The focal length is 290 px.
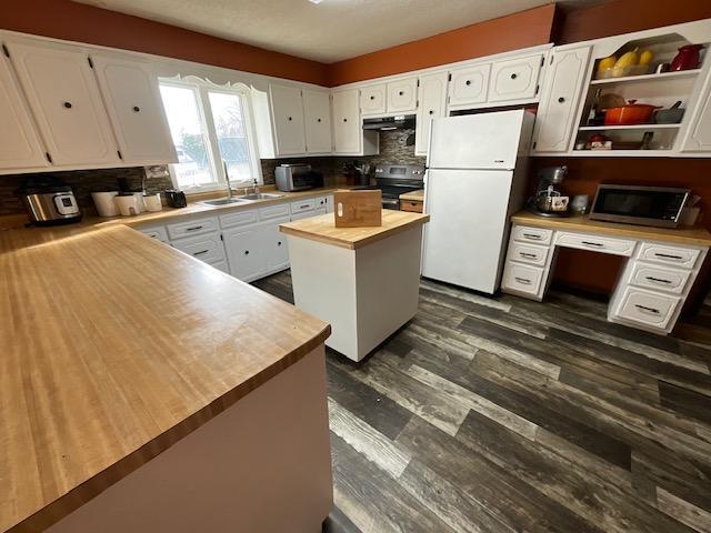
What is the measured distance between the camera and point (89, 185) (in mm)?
2490

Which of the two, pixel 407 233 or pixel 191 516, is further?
pixel 407 233

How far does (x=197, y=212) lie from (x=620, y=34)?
371 centimetres

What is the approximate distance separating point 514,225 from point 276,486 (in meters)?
2.62

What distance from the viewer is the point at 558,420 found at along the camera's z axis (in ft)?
5.19

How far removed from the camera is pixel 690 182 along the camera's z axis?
2266 mm

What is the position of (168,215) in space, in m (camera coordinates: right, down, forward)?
(-1.59, -0.43, 2.46)

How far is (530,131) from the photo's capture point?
98.9 inches

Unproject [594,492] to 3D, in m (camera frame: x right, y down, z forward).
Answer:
(1.04, 0.98, 1.26)

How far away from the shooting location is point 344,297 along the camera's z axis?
181cm

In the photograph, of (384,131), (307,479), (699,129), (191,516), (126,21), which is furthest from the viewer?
(384,131)

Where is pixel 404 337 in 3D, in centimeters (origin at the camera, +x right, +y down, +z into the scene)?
(39, 55, 228)

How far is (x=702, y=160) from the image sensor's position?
2191mm

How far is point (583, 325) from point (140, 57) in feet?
13.9

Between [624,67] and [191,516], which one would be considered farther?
[624,67]

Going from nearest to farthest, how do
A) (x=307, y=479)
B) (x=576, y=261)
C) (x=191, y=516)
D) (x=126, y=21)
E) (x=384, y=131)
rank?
1. (x=191, y=516)
2. (x=307, y=479)
3. (x=126, y=21)
4. (x=576, y=261)
5. (x=384, y=131)

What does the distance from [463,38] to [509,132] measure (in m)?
1.23

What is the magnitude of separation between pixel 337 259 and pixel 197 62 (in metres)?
2.57

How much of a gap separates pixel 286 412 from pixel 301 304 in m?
1.36

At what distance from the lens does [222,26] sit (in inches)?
103

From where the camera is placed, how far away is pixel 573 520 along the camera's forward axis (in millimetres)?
1167

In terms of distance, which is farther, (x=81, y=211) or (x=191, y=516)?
(x=81, y=211)

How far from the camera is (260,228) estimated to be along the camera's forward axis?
10.3ft
